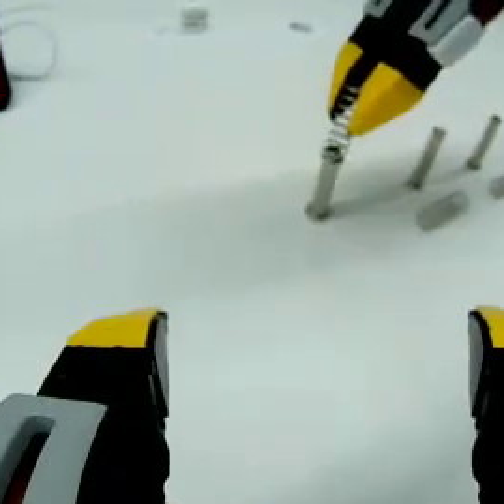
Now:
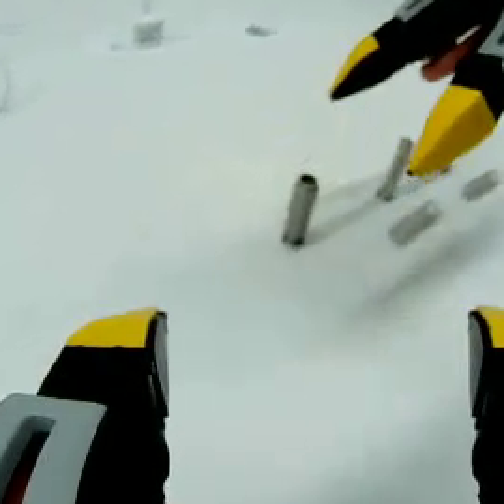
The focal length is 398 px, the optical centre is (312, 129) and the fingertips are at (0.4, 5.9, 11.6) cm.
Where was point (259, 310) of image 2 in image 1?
[278, 280]
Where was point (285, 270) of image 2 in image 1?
[306, 246]
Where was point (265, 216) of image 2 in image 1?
[289, 192]
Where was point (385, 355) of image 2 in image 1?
[401, 341]
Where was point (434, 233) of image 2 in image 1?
[460, 223]
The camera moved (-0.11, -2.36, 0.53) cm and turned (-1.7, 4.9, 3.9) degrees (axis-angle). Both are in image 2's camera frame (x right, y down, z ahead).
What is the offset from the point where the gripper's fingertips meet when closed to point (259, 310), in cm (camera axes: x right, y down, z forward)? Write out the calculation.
In image 1: (278, 280)
Lens distortion: too large to triangulate
Depth by eye ≈ 21.8 cm
Right of the camera ≈ -3.1 cm
Down from the camera ≈ 10.7 cm
From the fingertips = (right, down, depth) − fingertips = (-3.1, 10.7, 21.8) − (0.4, 5.9, 11.6) = (-3.5, 4.8, 10.2) cm
Would closing now pinch that exact spot? no
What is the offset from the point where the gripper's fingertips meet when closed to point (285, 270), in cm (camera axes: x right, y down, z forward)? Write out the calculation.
In image 1: (306, 246)
Lens distortion: too large to triangulate
Depth by eye ≈ 24.6 cm
Right of the camera ≈ -1.7 cm
Down from the camera ≈ 9.1 cm
From the fingertips = (right, down, depth) − fingertips = (-1.7, 9.1, 24.6) − (0.4, 5.9, 11.6) = (-2.1, 3.2, 13.0) cm
Would closing now pinch that exact spot? no
